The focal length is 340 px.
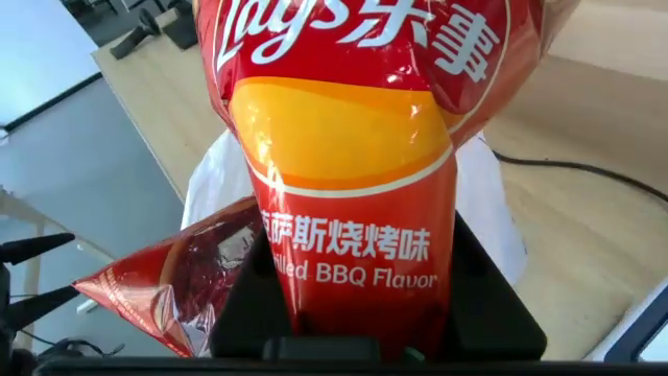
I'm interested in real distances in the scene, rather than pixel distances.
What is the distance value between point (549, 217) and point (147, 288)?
0.35 m

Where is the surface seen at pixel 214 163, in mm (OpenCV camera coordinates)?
(-110, -23, 318)

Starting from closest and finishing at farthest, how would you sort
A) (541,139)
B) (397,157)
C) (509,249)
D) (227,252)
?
(397,157)
(227,252)
(509,249)
(541,139)

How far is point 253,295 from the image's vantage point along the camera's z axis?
0.255 ft

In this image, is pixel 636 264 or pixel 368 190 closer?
pixel 368 190

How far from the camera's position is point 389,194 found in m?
0.06

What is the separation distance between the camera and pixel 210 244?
0.11 meters

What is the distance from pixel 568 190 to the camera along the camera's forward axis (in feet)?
1.12

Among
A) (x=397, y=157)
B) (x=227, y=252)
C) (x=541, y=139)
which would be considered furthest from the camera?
(x=541, y=139)

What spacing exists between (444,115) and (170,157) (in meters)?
0.57

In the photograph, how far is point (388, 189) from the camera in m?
0.06

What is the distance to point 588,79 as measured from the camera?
425 mm

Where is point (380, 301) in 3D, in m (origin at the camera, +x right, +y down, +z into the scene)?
(0.010, 0.023, 0.070)

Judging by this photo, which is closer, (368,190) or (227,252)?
(368,190)

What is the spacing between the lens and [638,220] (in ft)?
1.01

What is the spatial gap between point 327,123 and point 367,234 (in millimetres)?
22

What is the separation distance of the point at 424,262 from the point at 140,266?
9.0cm

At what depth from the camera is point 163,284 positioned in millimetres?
105

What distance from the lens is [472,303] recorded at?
0.245 feet

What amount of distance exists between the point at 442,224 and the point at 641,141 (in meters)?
0.42

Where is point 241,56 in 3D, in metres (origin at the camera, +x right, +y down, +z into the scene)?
(-0.019, -0.027, 0.070)

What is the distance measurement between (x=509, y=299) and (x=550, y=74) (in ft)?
1.57

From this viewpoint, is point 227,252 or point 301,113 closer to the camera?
point 301,113
